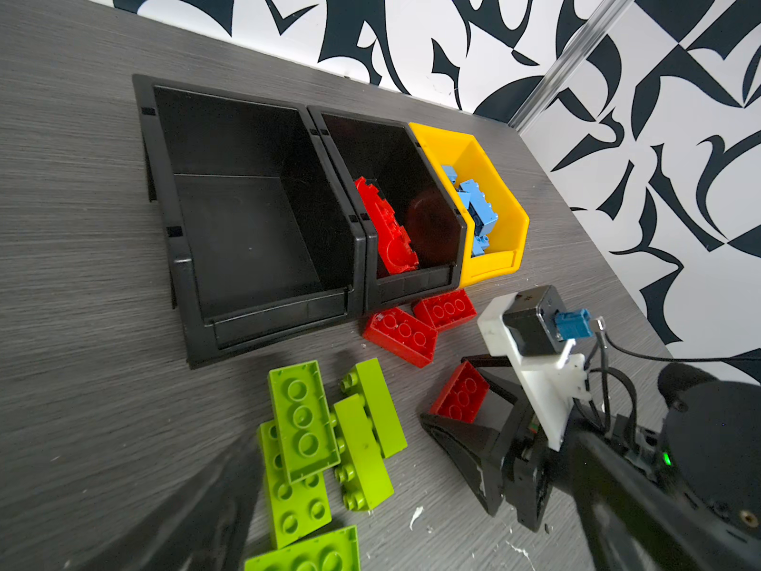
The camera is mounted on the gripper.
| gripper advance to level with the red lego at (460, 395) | 0.16 m |
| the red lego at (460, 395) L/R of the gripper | right |
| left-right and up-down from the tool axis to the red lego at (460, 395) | right by 0.05 m, then down by 0.14 m |
